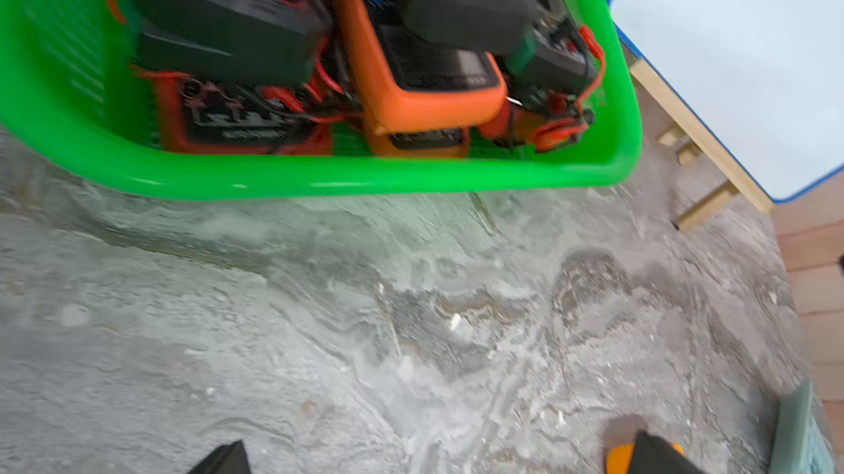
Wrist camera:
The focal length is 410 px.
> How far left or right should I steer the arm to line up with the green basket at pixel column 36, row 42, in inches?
left 5.7
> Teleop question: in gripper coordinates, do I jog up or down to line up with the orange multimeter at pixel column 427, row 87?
up
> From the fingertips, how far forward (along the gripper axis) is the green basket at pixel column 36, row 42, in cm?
9.5
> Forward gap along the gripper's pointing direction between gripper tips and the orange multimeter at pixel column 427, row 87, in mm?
150
